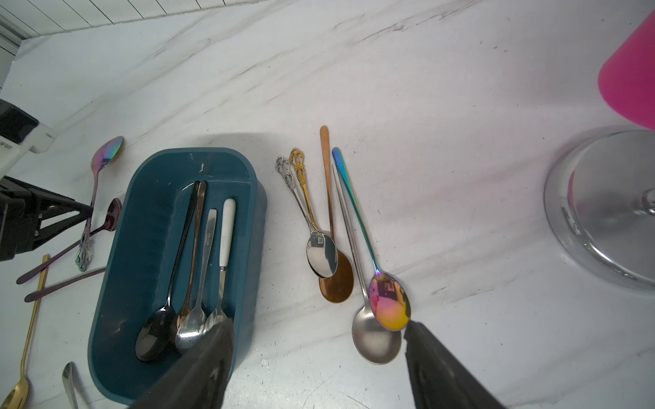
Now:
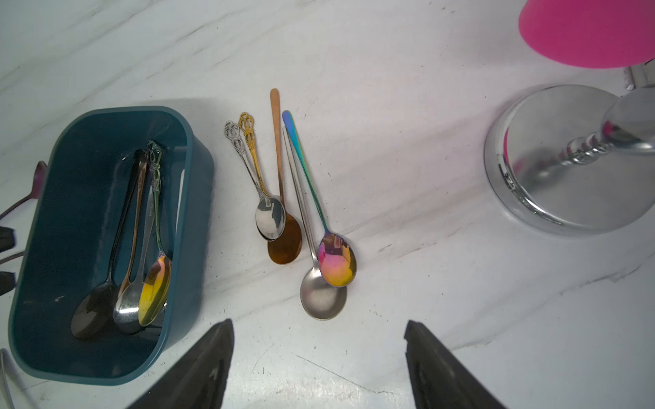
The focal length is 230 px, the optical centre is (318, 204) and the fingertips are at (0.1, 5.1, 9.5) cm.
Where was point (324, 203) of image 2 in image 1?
[374, 240]
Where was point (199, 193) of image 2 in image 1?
[256, 228]
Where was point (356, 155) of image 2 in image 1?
[406, 194]
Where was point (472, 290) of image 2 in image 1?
[534, 342]
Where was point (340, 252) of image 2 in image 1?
[395, 296]
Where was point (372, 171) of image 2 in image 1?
[423, 211]
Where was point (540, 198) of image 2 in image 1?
[607, 247]
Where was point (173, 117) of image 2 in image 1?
[235, 157]
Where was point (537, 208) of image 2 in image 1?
[604, 257]
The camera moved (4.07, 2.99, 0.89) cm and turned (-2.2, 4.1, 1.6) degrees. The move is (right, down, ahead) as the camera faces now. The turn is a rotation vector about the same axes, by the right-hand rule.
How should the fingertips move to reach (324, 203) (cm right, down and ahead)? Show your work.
Same point in image 1: (374, 240)
Lens distortion: small
Without the rotation = (374, 240) rotated by (2.2, -4.1, -1.6) degrees = (357, 229)
Shift in x = 357 - 324 = 33 px
Pixels from centre = 357 - 318 = 39 px
Depth = (focal length × move right - pixels from centre × move ahead) / shift = (230 × 4.07 - 39 × 0.89) / 33 = (936.1 - 34.71) / 33 = 901.39 / 33 = 27.3 cm
Right of the camera = (x - centre x) × depth / focal length = (324 - 318) × 27.3 / 230 = 0.7 cm
Down from the camera = (y - centre y) × depth / focal length = (203 - 204) × 27.3 / 230 = -0.1 cm
Offset = (right, down, depth) - fingertips = (0.7, -0.1, 27.3) - (0.1, 5.1, 9.5) = (0.6, -5.2, 17.8) cm
Between the fingers? no
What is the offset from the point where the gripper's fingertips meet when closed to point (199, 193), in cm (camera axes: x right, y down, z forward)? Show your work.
Same point in image 1: (256, 228)
Lens distortion: small
Without the rotation = (256, 228) rotated by (2.2, -4.1, -1.6) degrees = (239, 222)
Shift in x = 239 - 199 = 40 px
Pixels from centre = 239 - 318 = -79 px
Depth = (focal length × move right - pixels from centre × move ahead) / shift = (230 × 4.07 - (-79) × 0.89) / 40 = (936.1 - (-70.31)) / 40 = 1006.41 / 40 = 25.2 cm
Right of the camera = (x - centre x) × depth / focal length = (199 - 318) × 25.2 / 230 = -13.0 cm
Down from the camera = (y - centre y) × depth / focal length = (193 - 204) × 25.2 / 230 = -1.2 cm
Offset = (right, down, depth) - fingertips = (-13.0, -1.2, 25.2) - (0.1, 5.1, 9.5) = (-13.1, -6.3, 15.7) cm
Between the fingers? no
